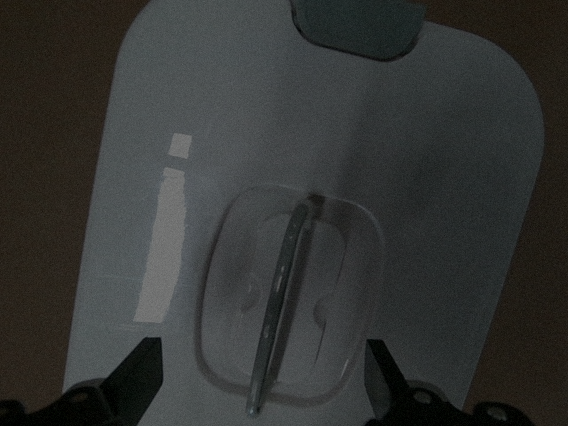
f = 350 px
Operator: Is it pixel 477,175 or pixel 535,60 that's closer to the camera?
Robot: pixel 477,175
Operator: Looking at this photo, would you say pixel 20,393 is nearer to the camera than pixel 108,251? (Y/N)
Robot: N
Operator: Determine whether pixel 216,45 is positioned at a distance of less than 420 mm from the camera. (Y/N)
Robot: Y
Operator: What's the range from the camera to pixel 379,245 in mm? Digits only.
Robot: 194
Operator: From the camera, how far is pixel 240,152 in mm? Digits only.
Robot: 187
